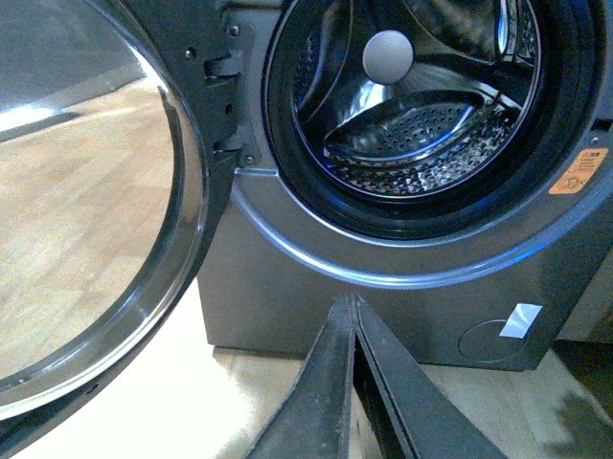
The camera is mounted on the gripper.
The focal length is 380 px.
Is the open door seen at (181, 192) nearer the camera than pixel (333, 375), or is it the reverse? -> Pixel (333, 375)
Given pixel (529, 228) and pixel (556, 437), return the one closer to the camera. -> Pixel (529, 228)
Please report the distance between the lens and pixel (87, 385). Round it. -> 0.38 metres
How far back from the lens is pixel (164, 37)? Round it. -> 0.31 metres
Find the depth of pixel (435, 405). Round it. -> 0.06 metres
